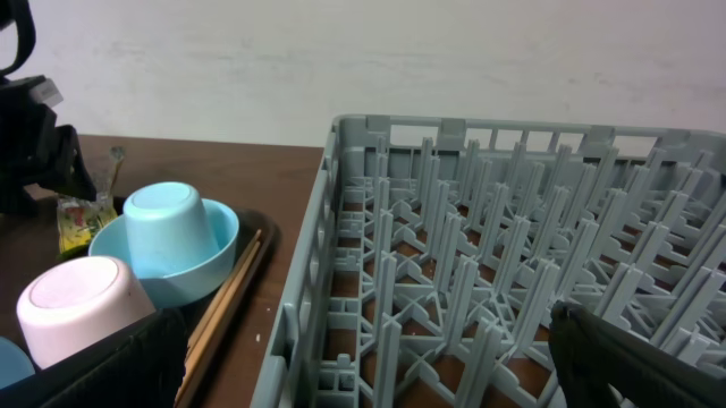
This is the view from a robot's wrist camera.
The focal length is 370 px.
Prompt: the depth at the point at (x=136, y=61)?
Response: Roughly 0.551 m.

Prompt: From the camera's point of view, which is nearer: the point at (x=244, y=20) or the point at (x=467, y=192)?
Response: The point at (x=467, y=192).

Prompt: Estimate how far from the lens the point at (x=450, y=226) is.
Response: Roughly 0.296 m.

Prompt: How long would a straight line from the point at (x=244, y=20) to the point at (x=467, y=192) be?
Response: Roughly 0.384 m.

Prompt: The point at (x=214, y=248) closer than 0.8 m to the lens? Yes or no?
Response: Yes.

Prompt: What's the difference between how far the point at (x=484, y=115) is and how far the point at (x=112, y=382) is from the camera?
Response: Roughly 0.473 m.

